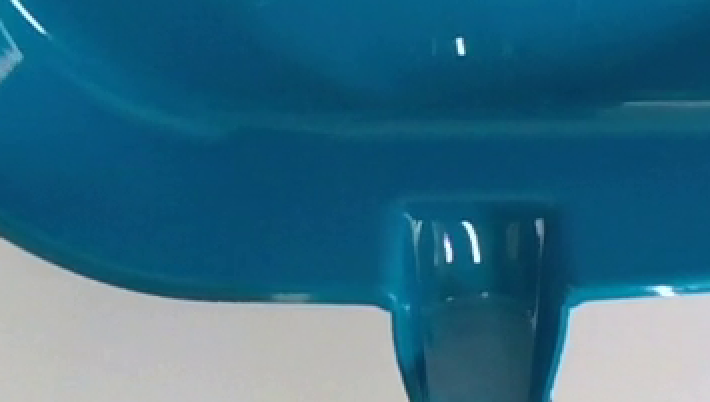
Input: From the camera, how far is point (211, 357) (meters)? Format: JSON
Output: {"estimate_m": 0.276}
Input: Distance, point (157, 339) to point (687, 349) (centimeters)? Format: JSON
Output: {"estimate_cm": 16.5}
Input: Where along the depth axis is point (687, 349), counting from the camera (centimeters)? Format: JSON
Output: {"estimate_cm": 24.7}
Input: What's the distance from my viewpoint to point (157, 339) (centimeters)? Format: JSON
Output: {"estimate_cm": 27.9}
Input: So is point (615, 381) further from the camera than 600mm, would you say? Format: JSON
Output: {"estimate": false}
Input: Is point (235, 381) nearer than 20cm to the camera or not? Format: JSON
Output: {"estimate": false}
